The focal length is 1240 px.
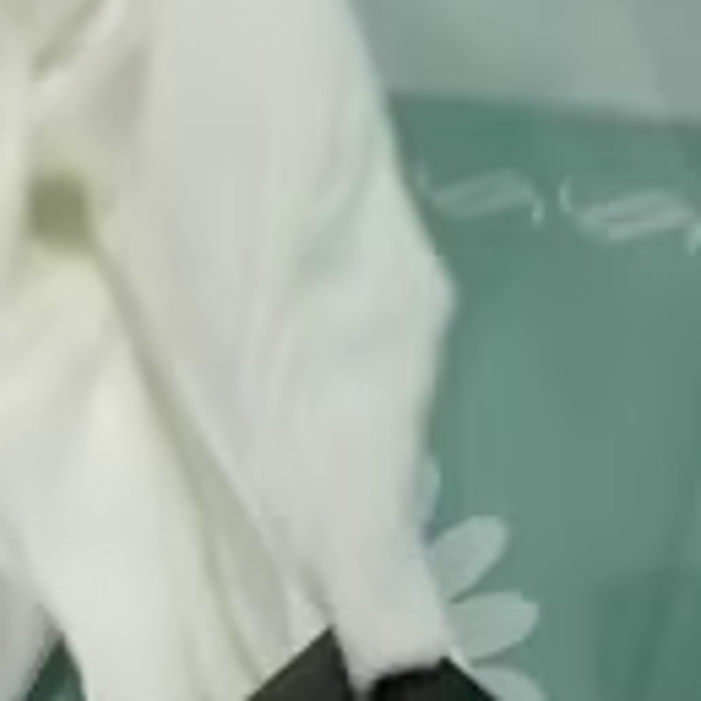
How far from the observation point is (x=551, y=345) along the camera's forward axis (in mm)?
265

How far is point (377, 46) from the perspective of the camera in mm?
281

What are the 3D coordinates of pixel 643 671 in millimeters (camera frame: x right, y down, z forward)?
(61, 67, 257)

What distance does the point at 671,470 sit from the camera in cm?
25.3

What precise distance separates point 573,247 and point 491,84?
0.039 meters

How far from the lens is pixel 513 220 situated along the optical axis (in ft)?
0.879

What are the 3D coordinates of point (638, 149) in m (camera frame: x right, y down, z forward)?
(0.058, -0.040, 0.252)

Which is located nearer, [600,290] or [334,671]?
[334,671]

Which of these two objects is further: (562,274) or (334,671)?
(562,274)

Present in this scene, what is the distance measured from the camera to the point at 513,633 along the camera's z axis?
10.65 inches

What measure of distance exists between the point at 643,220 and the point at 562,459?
0.173 feet

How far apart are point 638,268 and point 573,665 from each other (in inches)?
3.37

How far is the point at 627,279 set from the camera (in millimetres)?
256

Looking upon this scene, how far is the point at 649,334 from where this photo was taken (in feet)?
0.834

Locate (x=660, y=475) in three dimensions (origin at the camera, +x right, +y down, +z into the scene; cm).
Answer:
(6.3, 2.6, 25.4)

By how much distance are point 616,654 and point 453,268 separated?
0.090 m

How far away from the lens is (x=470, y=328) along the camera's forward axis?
0.274 m

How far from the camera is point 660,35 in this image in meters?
0.243

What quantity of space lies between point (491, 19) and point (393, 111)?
0.030m

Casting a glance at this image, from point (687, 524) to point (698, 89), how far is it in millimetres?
86
